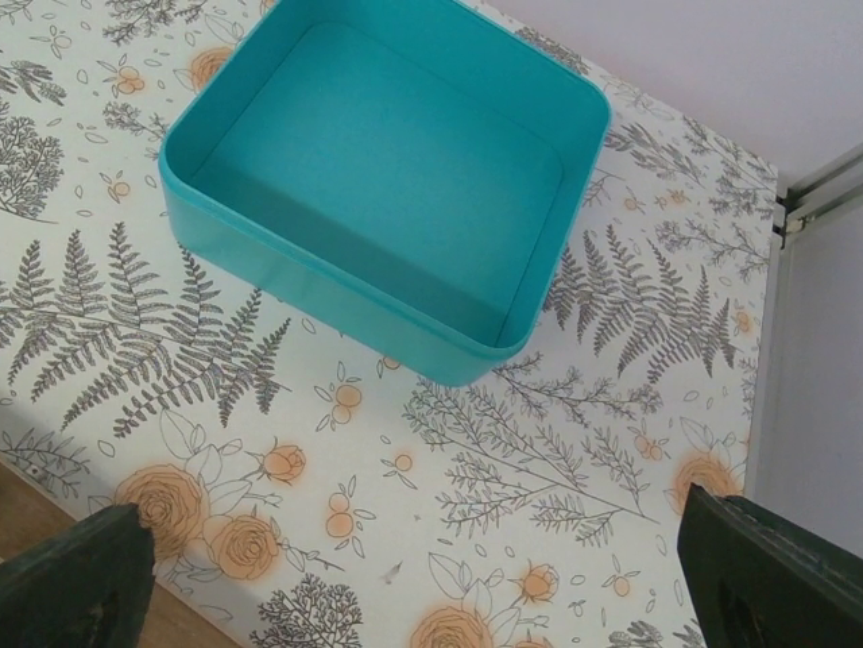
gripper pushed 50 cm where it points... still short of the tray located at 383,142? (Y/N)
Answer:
N.
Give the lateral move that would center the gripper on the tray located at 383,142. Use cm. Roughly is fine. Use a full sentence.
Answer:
Centering the tool tip on the tray located at 383,142 calls for a sideways translation of 3 cm to the left.
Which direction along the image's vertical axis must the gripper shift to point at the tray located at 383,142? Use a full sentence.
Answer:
In this camera frame, the fingers aim at the tray located at 383,142 once they move up.
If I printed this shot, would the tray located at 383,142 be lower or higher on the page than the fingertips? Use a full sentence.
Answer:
In the shot, the tray located at 383,142 appears higher than the fingertips.
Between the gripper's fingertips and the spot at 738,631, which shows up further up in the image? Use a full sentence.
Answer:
The gripper's fingertips are further up in the image.
